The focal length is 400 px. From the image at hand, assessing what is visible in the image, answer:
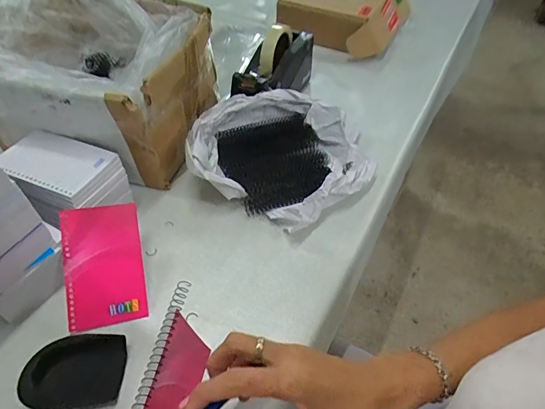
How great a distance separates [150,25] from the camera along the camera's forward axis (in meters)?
0.622

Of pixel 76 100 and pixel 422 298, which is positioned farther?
pixel 422 298

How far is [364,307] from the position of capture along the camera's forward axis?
1414 mm

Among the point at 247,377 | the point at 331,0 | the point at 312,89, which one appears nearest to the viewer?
the point at 247,377

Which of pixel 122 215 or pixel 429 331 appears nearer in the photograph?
pixel 122 215

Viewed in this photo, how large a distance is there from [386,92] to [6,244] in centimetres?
89.0

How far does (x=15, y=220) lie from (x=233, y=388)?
0.919ft

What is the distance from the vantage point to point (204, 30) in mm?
590

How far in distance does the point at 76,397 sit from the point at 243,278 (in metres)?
0.199

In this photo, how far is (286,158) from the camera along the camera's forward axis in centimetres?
61.9

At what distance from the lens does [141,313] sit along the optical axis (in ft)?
1.418

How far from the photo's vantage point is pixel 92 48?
704 mm

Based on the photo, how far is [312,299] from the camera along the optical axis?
17.64 inches

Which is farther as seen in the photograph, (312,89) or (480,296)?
(480,296)

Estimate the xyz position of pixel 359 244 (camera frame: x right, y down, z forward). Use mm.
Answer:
(113, 51, 512)

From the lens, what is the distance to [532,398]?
0.231 meters

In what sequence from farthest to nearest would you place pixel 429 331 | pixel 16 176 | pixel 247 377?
pixel 429 331
pixel 16 176
pixel 247 377

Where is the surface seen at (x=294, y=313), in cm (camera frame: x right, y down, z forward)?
(2.4, 11.9, 43.3)

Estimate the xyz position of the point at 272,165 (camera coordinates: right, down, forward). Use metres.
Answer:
(0.000, -0.059, 0.601)

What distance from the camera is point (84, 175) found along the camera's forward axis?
1.541ft

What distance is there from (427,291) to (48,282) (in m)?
1.291

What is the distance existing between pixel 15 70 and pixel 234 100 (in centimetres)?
28.2

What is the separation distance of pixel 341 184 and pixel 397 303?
104.3 centimetres
